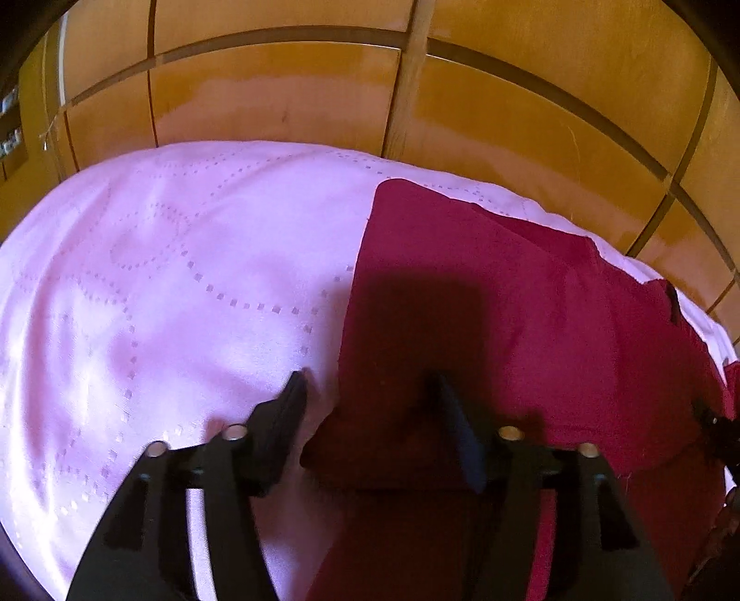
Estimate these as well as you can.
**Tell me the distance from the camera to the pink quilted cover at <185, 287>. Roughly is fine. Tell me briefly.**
Approximately 14 centimetres.

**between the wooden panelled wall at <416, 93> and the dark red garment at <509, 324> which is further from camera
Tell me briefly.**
The wooden panelled wall is the more distant one.

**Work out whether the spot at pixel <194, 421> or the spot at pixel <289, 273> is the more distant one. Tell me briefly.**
The spot at pixel <289, 273> is more distant.

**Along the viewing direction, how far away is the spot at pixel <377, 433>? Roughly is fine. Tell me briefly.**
About 11 centimetres from the camera.

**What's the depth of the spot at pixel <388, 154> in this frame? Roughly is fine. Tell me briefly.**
I'd say 32 centimetres.

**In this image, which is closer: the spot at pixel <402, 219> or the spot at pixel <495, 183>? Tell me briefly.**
Looks like the spot at pixel <402, 219>.

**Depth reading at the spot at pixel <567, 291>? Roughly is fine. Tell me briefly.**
Maybe 15 centimetres.

